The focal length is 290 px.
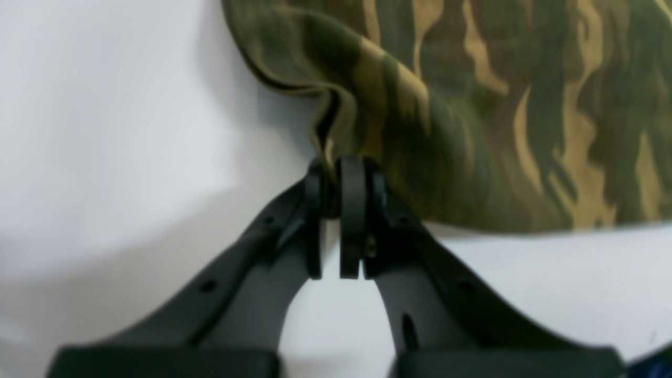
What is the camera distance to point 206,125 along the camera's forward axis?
0.390ft

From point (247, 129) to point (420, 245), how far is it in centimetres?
8.5

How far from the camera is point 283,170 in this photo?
0.396ft

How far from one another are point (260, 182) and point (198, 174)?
0.086ft

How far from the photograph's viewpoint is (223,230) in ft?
0.398

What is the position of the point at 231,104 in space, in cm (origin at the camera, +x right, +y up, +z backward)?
(-4.6, 3.6, -11.9)

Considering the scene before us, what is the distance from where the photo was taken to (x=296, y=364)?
0.410 feet

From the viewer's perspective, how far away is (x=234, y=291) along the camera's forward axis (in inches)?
2.36

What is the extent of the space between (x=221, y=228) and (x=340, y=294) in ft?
0.191

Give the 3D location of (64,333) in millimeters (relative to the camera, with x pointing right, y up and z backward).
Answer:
(-127, -65, -128)

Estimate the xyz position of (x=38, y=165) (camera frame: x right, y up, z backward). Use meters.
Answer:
(-0.135, 0.012, -0.124)

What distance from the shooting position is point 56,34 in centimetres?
12.1

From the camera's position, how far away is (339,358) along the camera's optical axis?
123 mm

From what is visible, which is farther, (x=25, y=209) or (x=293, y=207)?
(x=25, y=209)

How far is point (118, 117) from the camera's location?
0.121 m

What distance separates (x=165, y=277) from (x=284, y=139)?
0.080m

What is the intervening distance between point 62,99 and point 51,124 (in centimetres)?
1.2

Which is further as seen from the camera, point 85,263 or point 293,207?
point 85,263

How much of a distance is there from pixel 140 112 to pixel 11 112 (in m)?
0.062

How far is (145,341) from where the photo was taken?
1.92 inches
